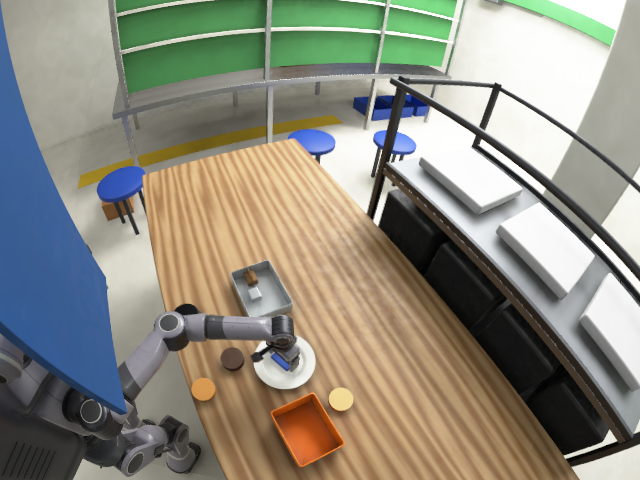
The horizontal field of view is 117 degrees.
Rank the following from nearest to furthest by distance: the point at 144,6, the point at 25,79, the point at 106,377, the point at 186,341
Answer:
the point at 106,377 < the point at 186,341 < the point at 144,6 < the point at 25,79

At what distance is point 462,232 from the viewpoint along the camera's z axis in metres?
1.042

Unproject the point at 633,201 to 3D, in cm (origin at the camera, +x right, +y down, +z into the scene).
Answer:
(422.8, -51.9, 266.6)

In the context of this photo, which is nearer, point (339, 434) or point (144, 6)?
point (339, 434)

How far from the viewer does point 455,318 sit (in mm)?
1126

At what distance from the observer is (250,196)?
1517mm

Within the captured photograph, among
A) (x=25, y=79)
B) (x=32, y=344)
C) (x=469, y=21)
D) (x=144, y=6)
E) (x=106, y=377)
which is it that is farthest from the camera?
(x=469, y=21)

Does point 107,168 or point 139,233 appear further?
point 107,168

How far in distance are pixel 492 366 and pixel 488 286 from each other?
337mm

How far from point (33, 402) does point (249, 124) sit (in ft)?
12.998

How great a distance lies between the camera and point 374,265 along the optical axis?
1.282 metres

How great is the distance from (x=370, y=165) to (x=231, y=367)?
2912 millimetres

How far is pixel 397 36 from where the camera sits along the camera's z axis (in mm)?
3207

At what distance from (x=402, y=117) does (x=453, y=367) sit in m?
4.317

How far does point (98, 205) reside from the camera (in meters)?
2.583

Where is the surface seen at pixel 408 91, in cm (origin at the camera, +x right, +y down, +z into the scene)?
(31.7, -53.1, 100.0)

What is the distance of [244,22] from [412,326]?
9.405 feet

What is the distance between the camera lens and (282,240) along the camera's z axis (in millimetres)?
1332

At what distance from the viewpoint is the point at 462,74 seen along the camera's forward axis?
460.5 centimetres

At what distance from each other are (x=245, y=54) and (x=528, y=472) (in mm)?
3536

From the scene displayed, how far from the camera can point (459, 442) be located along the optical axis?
2.588 feet

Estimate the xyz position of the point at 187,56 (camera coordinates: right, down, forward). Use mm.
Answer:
(-1212, -1678, 2337)
